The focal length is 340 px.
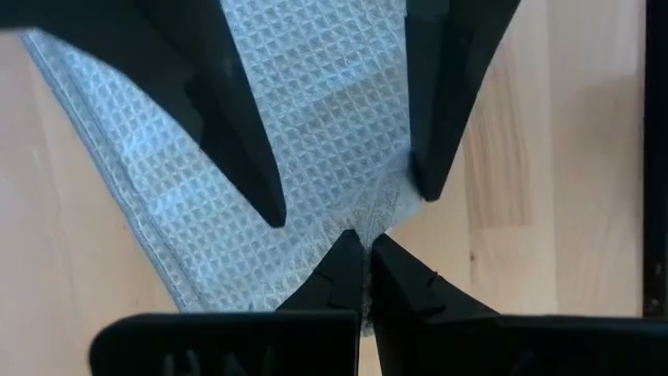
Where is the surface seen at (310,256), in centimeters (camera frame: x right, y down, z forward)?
(-1.4, 3.3, 17.3)

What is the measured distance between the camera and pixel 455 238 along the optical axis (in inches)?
7.35

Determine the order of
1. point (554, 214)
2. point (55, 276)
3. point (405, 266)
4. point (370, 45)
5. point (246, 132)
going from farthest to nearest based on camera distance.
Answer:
point (55, 276) > point (554, 214) > point (370, 45) > point (246, 132) > point (405, 266)

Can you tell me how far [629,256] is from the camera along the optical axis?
0.182 meters

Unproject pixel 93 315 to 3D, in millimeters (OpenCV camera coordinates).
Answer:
(-150, 77, 206)

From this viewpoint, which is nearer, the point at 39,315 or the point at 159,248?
the point at 159,248

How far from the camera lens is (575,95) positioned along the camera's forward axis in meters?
0.175

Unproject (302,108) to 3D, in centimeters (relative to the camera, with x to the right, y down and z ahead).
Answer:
(-1.7, -4.1, 16.7)

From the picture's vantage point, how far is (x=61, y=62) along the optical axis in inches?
6.65

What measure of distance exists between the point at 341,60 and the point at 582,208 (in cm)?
15.0

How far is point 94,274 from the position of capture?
0.203 meters

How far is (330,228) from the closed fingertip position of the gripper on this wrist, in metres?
0.066

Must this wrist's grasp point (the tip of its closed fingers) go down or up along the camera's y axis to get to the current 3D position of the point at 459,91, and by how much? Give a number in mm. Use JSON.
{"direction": "up", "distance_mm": 45}

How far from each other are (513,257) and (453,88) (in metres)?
0.136

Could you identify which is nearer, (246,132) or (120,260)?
(246,132)

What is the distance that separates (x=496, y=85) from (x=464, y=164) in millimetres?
44

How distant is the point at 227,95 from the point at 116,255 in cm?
16.1

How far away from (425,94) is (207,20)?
0.062m

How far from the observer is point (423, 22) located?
87 millimetres

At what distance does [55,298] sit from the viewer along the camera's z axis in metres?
0.206

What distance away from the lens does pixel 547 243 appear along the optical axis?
184 millimetres

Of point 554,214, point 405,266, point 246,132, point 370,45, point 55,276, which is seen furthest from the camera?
point 55,276

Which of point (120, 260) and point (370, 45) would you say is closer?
point (370, 45)

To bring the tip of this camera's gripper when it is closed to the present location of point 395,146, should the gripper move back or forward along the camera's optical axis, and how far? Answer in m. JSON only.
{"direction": "forward", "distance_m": 0.060}

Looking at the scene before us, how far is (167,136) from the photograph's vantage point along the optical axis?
0.169m

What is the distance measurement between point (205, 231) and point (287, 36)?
0.107 m

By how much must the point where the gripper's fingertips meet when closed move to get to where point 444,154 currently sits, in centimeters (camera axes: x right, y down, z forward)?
(2.1, -3.0, -1.0)
